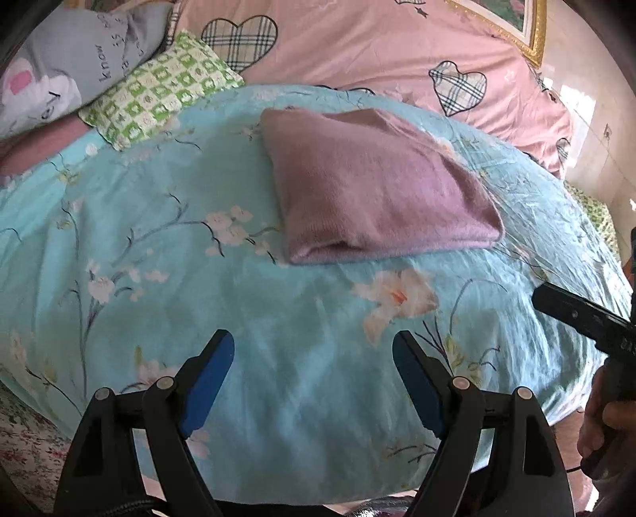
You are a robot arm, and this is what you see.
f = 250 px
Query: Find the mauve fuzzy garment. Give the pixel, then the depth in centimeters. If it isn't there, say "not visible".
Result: (373, 186), 19.8 cm
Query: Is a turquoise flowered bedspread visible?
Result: Yes.
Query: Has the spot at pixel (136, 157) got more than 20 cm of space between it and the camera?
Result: Yes.
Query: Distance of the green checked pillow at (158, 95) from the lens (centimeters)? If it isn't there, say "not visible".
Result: 35.8 cm.
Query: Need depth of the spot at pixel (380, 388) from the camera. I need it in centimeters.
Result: 12.9 cm.
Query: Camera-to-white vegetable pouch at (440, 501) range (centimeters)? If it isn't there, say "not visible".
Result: not visible
